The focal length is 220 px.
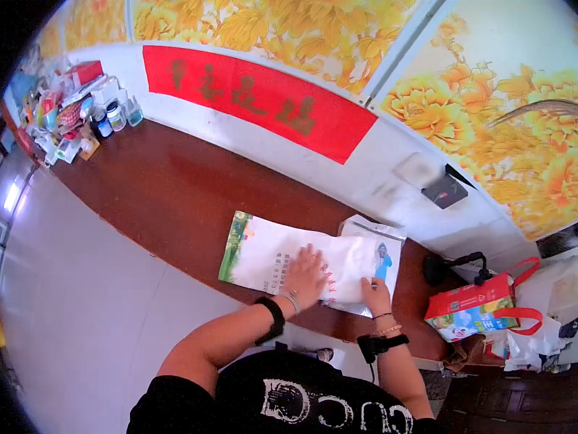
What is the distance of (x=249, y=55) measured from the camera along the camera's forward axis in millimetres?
337

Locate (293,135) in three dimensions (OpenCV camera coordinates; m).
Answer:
(0.008, -0.193, 0.503)

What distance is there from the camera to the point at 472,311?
39.2 cm

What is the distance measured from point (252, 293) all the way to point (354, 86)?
1.566 ft

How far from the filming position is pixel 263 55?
32.9 centimetres

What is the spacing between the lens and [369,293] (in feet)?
1.54

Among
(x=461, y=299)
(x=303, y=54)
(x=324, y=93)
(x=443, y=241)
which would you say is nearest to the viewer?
(x=303, y=54)

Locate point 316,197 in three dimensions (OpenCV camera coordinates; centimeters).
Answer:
(8.1, -5.8, 66.0)

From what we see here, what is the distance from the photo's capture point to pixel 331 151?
1.643ft

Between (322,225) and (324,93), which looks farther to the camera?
(322,225)

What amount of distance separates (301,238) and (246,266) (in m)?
0.15

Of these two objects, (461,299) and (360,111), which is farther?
(461,299)

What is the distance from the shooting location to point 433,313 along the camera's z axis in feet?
1.64

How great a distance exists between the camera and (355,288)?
503mm

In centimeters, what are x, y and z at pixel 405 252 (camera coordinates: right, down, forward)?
(38.4, 11.4, 66.1)

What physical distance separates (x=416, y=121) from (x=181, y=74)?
0.55 m

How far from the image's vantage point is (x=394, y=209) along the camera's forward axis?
0.57 meters

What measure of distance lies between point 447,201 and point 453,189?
5.0 centimetres

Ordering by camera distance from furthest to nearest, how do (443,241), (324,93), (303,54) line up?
(443,241)
(324,93)
(303,54)

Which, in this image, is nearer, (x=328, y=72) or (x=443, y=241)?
(x=328, y=72)

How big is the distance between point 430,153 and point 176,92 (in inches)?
25.63

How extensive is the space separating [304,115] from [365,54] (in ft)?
0.65

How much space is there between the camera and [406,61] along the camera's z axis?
0.790 feet
